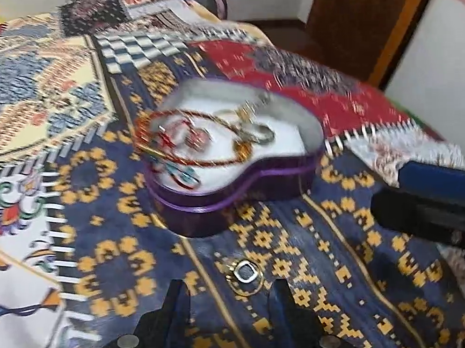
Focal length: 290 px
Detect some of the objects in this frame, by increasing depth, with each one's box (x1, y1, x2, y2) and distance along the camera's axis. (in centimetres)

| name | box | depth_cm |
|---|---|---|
| red beaded bracelet | [133, 109, 252, 167] | 13.4 |
| silver ring | [232, 259, 260, 284] | 13.9 |
| silver ring | [238, 122, 276, 146] | 16.3 |

